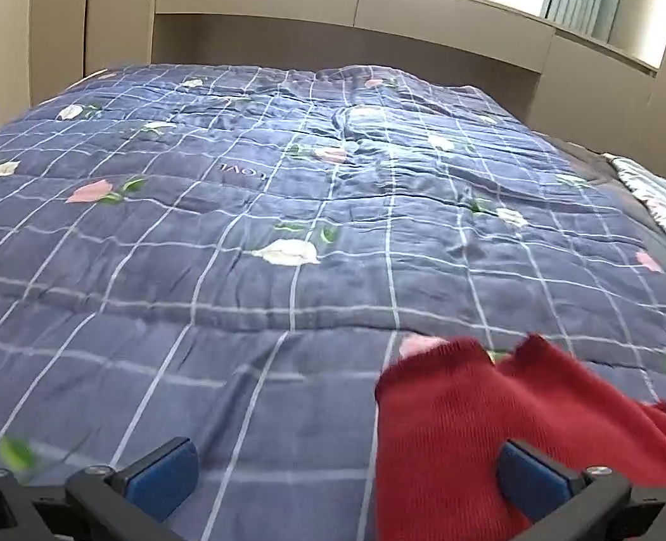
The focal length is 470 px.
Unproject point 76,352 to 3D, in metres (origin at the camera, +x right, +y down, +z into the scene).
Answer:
(-0.154, 0.045, 0.248)

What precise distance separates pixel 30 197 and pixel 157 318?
24.2 cm

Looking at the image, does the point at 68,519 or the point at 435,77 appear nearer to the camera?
the point at 68,519

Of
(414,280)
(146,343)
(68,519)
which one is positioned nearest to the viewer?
(68,519)

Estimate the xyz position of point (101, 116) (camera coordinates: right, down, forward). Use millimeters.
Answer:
(-357, -248, 641)

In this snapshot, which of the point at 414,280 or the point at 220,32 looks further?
the point at 220,32

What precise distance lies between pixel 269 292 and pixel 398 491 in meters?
0.198

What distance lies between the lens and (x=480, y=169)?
610 millimetres

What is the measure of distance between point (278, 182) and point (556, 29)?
141.9 centimetres

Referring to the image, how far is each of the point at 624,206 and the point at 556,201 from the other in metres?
0.338

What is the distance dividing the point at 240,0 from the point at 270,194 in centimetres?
126.9

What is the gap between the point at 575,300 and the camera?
0.356 metres

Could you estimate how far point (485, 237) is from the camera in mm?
429

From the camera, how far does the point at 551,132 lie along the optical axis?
1550 mm

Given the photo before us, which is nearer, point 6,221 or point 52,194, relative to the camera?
point 6,221

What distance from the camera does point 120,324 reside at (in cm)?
27.9

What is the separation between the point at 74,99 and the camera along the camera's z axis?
2.348ft

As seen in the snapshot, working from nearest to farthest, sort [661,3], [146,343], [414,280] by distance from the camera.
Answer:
1. [146,343]
2. [414,280]
3. [661,3]

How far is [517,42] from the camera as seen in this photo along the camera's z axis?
54.97 inches

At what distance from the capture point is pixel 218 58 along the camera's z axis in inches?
66.60

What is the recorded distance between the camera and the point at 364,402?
0.788ft

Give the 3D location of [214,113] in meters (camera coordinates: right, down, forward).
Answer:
(-0.185, -0.250, 0.696)

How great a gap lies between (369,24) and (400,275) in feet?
4.456
